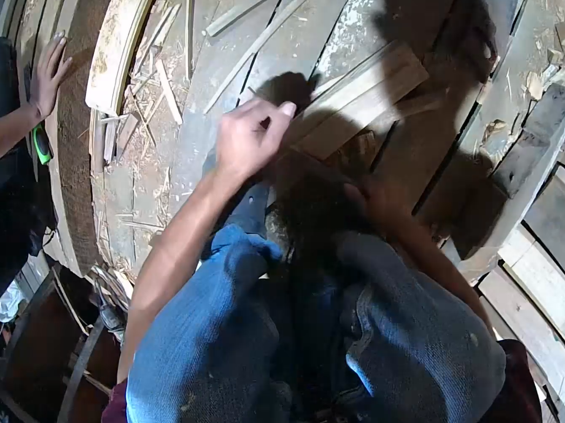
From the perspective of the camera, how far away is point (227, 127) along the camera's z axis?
0.298 metres

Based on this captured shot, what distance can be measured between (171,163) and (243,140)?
30.3 centimetres

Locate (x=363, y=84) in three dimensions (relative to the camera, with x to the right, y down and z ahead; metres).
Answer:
(0.122, -0.201, 0.358)

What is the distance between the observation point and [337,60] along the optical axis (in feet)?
1.270

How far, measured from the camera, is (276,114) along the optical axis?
0.299 metres

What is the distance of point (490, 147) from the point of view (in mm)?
404

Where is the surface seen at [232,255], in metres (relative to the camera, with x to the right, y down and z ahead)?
(-0.055, 0.048, 0.277)

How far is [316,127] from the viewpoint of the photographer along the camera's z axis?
0.405m

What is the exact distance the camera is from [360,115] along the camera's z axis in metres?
0.385

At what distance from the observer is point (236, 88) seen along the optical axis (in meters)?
0.429

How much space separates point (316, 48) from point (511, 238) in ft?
2.217

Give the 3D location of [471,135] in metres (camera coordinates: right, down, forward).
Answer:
(0.390, -0.158, 0.419)

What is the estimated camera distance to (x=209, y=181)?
0.319 m

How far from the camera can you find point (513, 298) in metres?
0.491

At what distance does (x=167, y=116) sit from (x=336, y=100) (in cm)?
33.9
